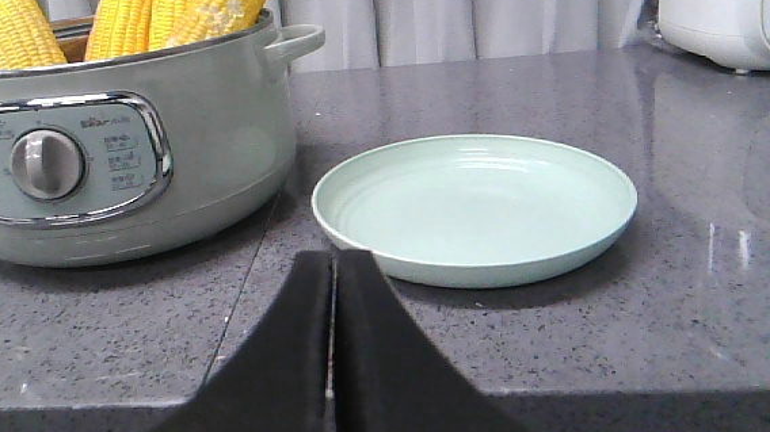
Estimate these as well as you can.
Measured left/right from the fingertips, the cream plate sits 8.0 centimetres right.
To line the gripper up with the corn near <18, 38>, it needs to move 22.4 centimetres left.
The forward distance from the fingertips along the gripper's axis to the pot is 24.5 centimetres.
The lateral offset of the pot from the gripper fingertips is 13.2 centimetres left.
Looking through the camera, the cream plate is about 44.6 centimetres away.
